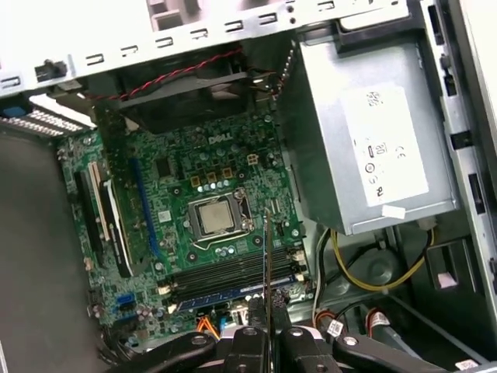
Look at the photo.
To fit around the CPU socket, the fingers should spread 4.5 centimetres.
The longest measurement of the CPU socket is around 6.5 centimetres.
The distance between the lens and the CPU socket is 33.9 centimetres.
